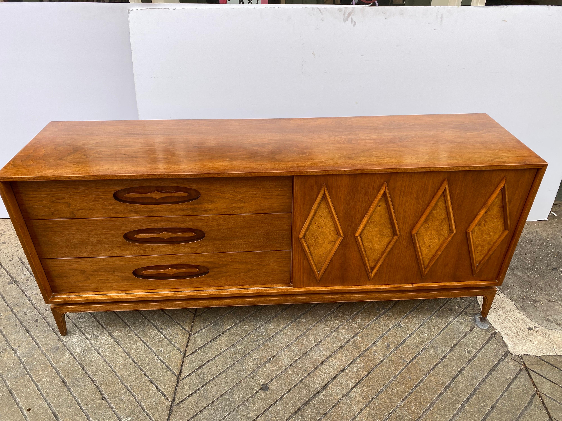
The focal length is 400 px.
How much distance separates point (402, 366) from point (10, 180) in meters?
1.68

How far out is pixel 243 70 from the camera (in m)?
2.07

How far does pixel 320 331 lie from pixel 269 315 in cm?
26

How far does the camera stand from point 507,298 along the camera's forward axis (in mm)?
2037

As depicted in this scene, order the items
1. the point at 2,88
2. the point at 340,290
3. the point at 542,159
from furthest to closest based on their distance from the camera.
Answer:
1. the point at 2,88
2. the point at 340,290
3. the point at 542,159

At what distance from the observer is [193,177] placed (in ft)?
4.79

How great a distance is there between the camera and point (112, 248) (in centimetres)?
164

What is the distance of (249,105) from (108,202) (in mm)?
970

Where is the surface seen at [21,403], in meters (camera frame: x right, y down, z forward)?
(-1.01, 0.75, 1.54)

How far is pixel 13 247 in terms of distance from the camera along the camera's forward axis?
2.34 meters

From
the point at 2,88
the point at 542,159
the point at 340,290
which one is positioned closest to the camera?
the point at 542,159

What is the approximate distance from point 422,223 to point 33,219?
153 cm

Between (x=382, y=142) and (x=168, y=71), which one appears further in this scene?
(x=168, y=71)

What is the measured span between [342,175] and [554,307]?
1.37m

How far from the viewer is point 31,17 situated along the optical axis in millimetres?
1974

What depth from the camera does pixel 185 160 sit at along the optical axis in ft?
5.02

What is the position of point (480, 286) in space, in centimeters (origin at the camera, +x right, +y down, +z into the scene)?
(91, 35, 182)

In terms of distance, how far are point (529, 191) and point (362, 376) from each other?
1.01m

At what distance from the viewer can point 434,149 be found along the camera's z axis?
5.29ft

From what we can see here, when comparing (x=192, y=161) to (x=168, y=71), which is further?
(x=168, y=71)

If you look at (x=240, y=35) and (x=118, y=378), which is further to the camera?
(x=240, y=35)

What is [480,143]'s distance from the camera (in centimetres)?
167

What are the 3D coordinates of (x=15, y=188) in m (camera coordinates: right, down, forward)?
(-0.97, -0.08, 1.46)
